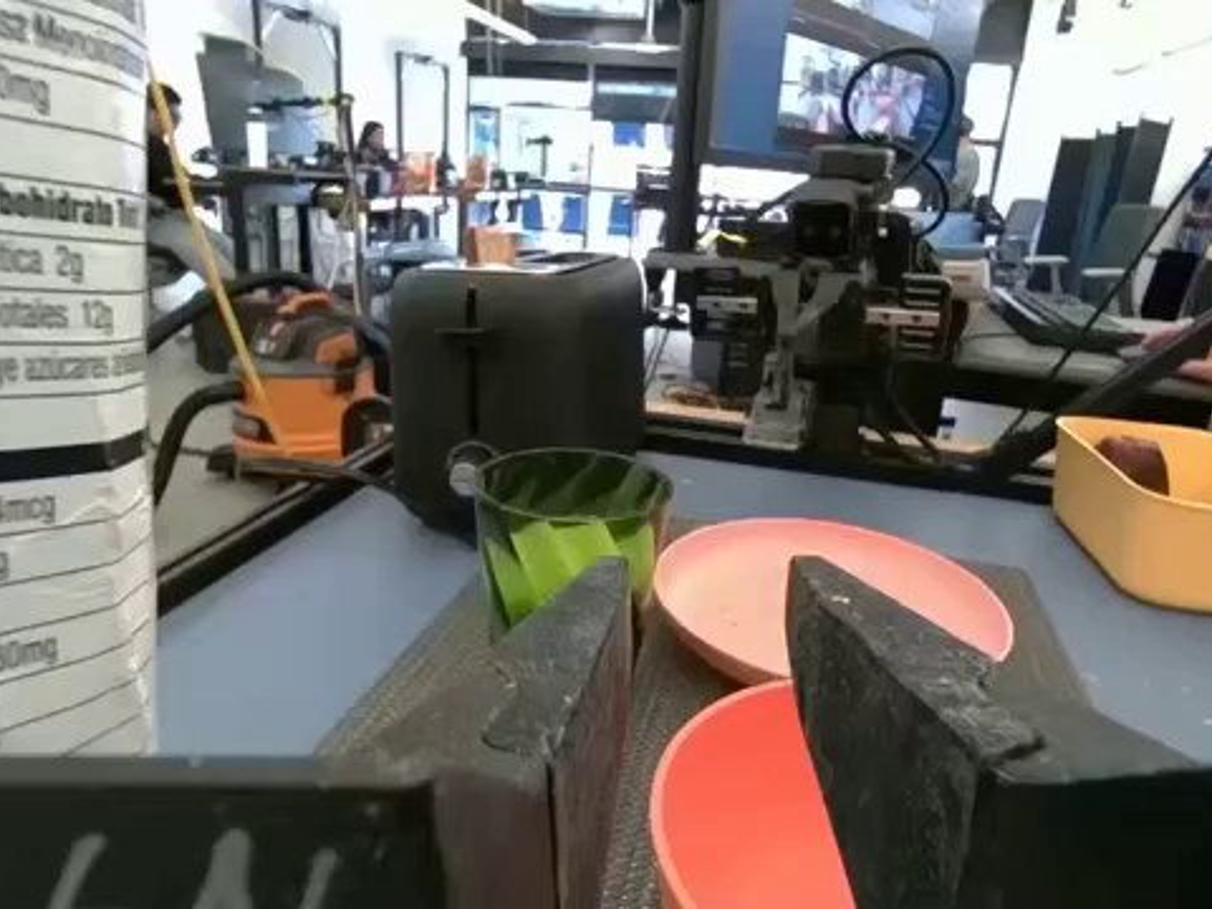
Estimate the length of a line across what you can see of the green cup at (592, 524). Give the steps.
Physical size ~ 7.8 cm
Edges: (481, 546), (664, 510)
Size in pixels = sqrt((664 - 481)**2 + (546 - 510)**2) = 187 px
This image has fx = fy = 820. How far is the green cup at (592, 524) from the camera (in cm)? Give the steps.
Depth = focal length * physical size / size in pixels = 820 * 7.8 / 187 = 34.2 cm
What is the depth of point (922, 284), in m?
0.58
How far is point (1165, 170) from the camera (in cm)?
426.9
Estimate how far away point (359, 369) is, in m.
2.69
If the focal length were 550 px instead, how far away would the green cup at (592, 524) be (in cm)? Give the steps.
Depth = focal length * physical size / size in pixels = 550 * 7.8 / 187 = 22.9 cm
